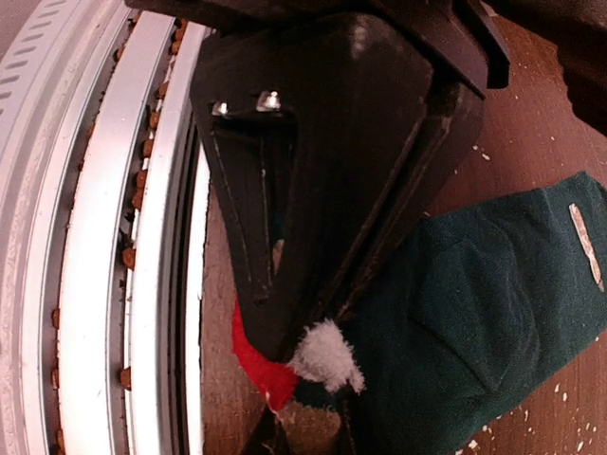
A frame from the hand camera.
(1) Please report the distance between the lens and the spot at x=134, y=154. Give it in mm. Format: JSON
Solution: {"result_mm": 113}
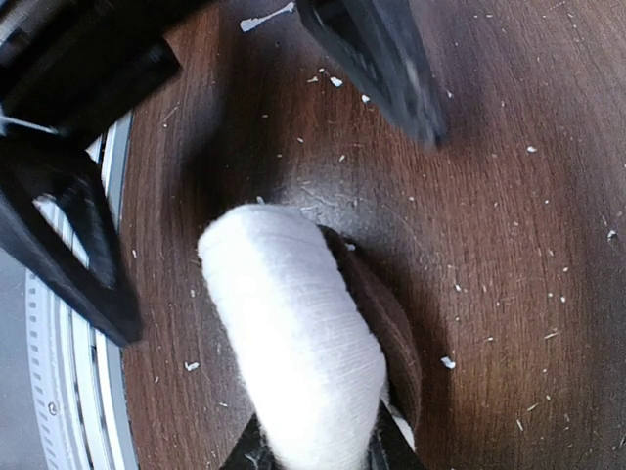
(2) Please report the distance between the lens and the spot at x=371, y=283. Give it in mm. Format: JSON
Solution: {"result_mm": 97}
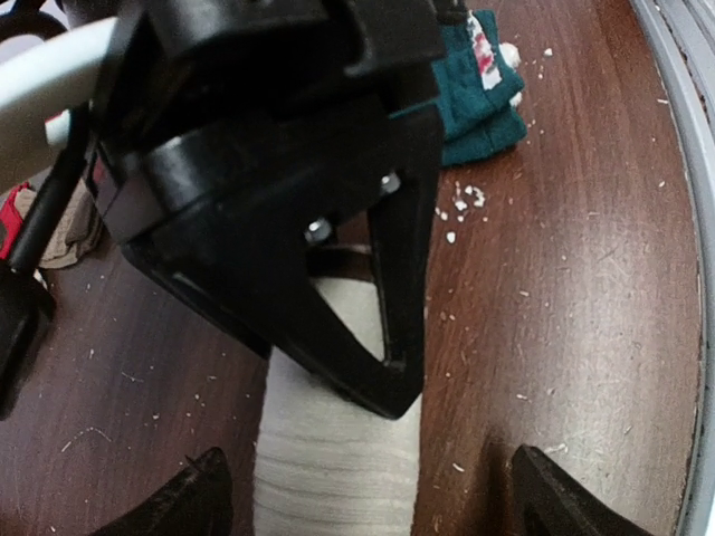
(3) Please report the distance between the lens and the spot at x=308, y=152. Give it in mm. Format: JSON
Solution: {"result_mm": 54}
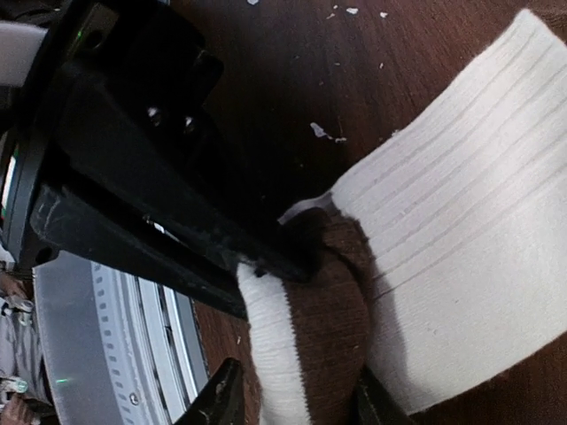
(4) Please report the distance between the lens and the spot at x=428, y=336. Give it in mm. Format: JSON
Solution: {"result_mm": 81}
